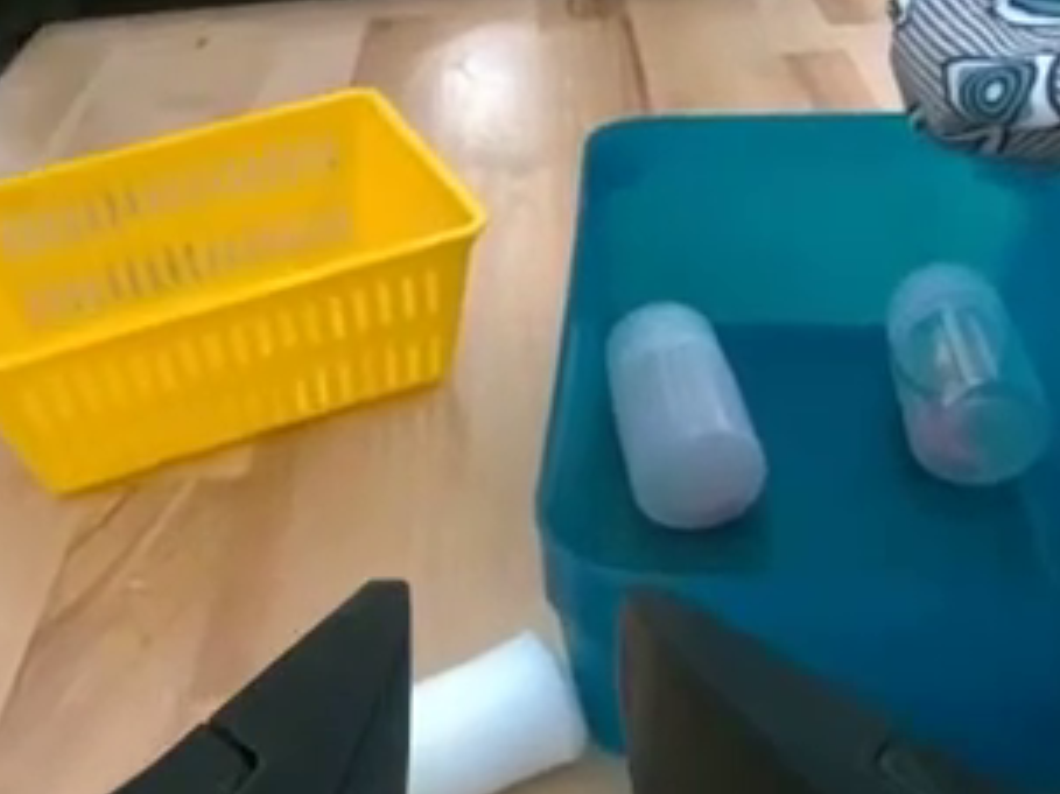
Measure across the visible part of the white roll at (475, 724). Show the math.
Physical size ≈ 2.6 cm
Edges: (452, 670), (503, 789)
Size in the image = √((503 − 452)² + (789 − 670)²) = 129 px
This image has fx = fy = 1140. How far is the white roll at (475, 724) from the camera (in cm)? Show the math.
Depth = focal length × physical size / size in the image = 1140 × 2.6 / 129 = 23.0 cm
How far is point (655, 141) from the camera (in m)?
0.34
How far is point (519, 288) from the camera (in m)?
0.40
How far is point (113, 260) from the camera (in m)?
0.39
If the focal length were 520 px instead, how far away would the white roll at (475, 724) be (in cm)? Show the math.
Depth = focal length × physical size / size in the image = 520 × 2.6 / 129 = 10.5 cm
